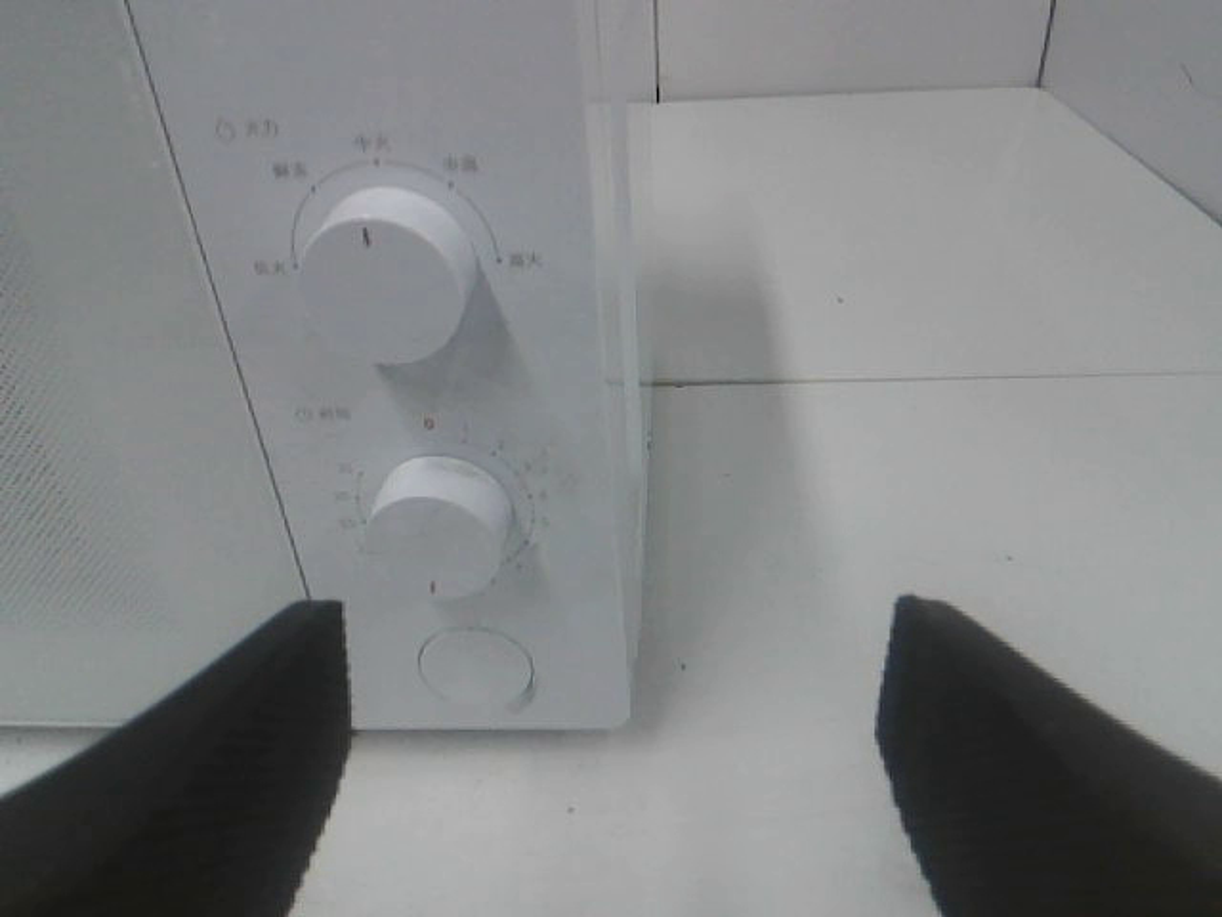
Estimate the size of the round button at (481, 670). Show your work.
True span ≈ 3.6 cm
Endpoints: (419, 670), (531, 670)
Span in the image = 531 - 419 = 112 px
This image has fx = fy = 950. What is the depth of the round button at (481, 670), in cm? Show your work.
Distance from the camera = focal length × true span / span in the image = 950 × 3.6 / 112 = 30.5 cm
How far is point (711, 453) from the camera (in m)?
0.48
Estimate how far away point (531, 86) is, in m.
0.20
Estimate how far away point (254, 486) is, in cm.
26.7
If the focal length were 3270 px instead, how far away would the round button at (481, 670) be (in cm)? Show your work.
Distance from the camera = focal length × true span / span in the image = 3270 × 3.6 / 112 = 105.1 cm
